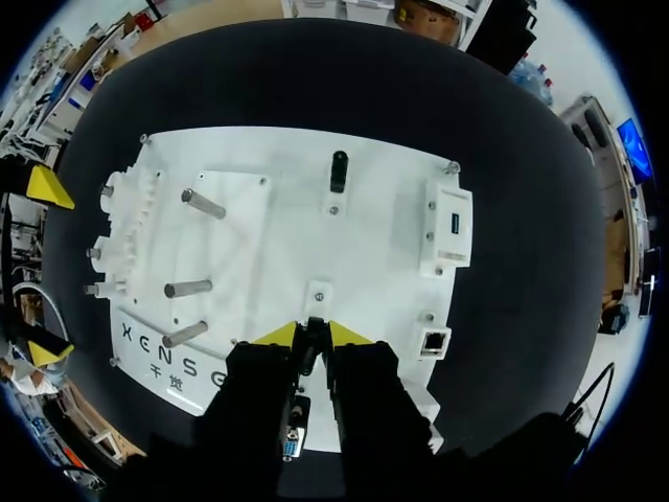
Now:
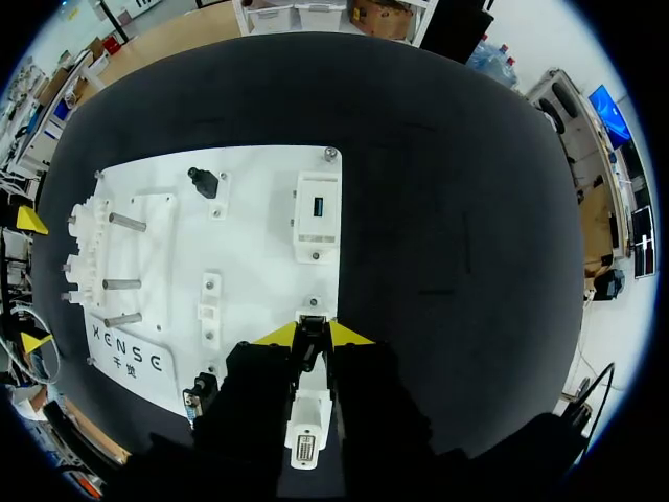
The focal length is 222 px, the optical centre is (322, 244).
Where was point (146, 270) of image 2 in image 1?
[223, 268]
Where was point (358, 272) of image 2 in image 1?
[462, 288]
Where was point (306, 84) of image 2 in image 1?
[412, 85]
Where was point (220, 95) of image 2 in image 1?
[315, 74]
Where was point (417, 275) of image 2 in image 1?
[502, 293]
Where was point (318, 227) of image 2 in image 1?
[454, 244]
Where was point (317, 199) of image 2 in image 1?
[454, 215]
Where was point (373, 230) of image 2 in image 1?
[477, 249]
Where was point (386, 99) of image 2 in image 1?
[482, 120]
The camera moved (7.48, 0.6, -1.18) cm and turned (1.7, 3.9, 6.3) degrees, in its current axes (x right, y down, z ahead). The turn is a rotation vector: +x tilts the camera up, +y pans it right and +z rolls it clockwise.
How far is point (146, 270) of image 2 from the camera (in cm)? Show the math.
In image 1: (223, 268)
Lens distortion: too large to triangulate
Depth ≈ 14.4 cm
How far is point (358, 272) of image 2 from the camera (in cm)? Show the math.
In image 1: (462, 288)
Lens distortion: too large to triangulate
Depth ≈ 16.1 cm
